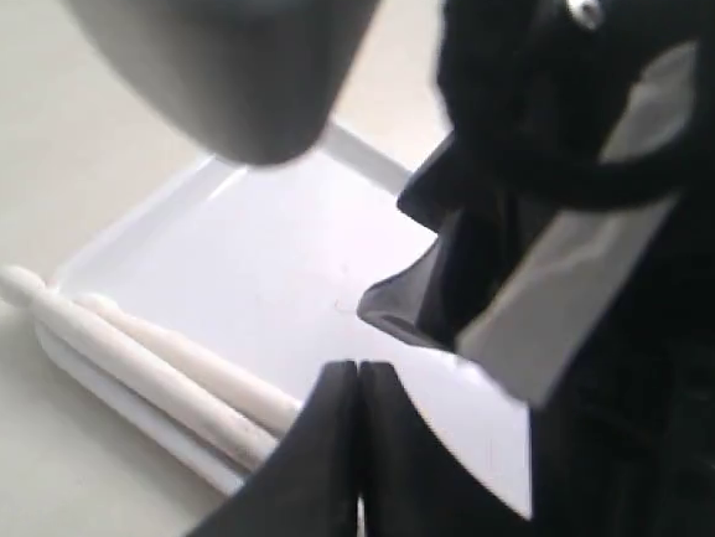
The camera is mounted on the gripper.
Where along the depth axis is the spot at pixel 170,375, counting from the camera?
Approx. 259 millimetres.

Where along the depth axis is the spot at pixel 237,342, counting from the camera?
Approx. 277 millimetres.

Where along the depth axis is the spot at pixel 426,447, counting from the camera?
Approx. 85 millimetres.

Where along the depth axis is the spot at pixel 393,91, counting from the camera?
Approx. 435 millimetres.

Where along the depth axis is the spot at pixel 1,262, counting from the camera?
Approx. 269 millimetres.

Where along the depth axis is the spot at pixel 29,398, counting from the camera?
Approx. 238 millimetres.

